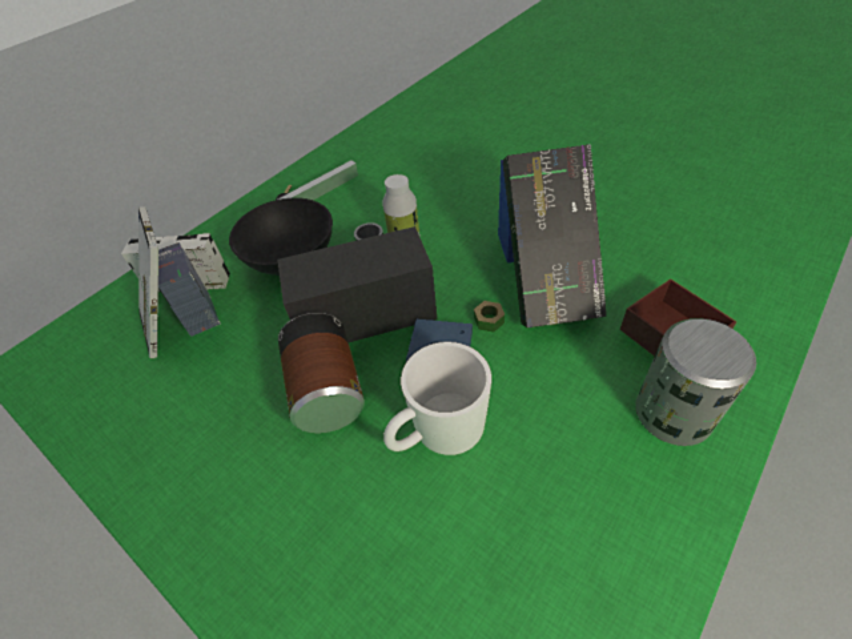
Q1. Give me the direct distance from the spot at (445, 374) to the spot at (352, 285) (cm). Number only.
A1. 13.9

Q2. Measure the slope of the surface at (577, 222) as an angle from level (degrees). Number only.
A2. 48

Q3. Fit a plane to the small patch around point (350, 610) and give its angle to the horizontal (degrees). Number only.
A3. 0

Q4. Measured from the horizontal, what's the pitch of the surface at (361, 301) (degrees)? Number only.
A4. 90

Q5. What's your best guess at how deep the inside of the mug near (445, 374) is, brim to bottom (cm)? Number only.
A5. 7.6

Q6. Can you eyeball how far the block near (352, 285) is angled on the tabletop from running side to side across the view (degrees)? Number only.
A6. 16

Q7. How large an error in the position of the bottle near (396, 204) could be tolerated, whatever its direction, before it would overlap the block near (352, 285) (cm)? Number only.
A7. 6.3

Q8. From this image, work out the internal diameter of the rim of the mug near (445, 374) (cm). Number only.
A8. 7.4

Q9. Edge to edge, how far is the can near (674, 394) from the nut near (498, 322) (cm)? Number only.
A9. 16.8

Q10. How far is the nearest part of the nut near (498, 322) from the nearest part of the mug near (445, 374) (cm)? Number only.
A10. 9.2

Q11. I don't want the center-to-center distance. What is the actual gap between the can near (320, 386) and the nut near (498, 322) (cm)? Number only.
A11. 15.3

